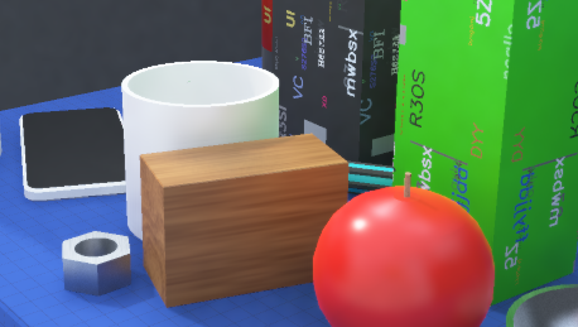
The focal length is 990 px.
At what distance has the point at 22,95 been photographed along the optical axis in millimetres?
1040

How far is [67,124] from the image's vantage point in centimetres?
67.2

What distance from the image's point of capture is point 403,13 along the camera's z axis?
46.9 centimetres

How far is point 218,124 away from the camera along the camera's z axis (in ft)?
1.610

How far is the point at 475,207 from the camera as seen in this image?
1.504ft

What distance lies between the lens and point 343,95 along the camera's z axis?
60.1 centimetres

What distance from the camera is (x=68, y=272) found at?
469mm

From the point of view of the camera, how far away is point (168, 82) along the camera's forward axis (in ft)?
1.832
